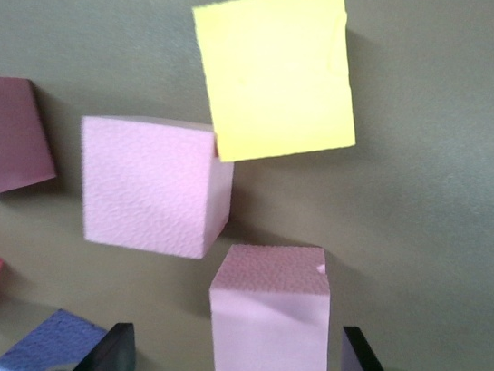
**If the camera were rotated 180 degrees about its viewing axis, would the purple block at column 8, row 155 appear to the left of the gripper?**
no

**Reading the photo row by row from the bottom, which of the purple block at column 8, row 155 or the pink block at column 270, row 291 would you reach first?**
the pink block

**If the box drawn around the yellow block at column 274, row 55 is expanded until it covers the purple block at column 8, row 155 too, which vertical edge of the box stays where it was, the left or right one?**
right

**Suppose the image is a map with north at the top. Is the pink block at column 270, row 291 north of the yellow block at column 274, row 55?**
no

